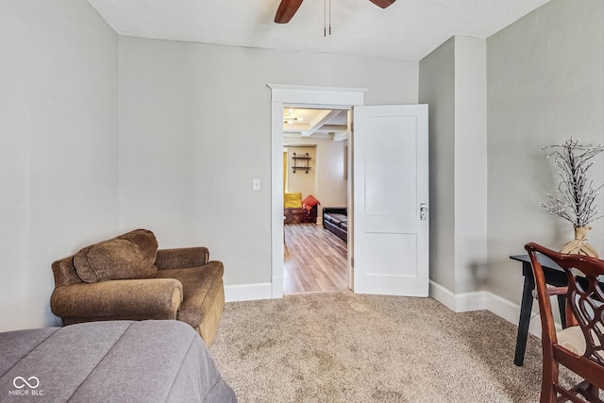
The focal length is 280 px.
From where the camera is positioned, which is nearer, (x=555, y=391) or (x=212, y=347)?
(x=555, y=391)

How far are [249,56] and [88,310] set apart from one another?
2.50 meters

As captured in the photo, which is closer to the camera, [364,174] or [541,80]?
[541,80]

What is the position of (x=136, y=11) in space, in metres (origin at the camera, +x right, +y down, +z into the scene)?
(-1.32, -1.51, 2.21)

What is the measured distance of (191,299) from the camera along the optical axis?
1754 mm

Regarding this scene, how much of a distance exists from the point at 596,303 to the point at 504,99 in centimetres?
168

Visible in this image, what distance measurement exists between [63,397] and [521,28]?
342 centimetres

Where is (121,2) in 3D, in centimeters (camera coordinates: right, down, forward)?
(-137, -151, 210)

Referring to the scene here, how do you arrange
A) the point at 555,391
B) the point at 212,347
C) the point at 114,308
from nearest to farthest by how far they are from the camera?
1. the point at 555,391
2. the point at 114,308
3. the point at 212,347

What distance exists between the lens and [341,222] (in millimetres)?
6023

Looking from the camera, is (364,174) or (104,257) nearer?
(104,257)

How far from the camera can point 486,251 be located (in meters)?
2.62

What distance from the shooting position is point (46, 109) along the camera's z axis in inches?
66.3

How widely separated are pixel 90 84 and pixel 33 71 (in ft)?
1.91

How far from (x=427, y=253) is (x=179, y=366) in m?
2.60

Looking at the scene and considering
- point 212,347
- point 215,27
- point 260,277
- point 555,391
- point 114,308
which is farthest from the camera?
point 260,277

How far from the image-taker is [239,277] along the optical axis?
2822 mm

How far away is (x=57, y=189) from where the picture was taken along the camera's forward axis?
177cm

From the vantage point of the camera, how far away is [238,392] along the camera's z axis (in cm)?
155

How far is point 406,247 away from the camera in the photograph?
290 centimetres

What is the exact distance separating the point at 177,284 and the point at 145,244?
0.70 meters

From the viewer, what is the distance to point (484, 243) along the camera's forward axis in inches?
103

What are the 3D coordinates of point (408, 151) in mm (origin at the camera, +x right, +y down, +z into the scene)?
(1100, -518, 2873)
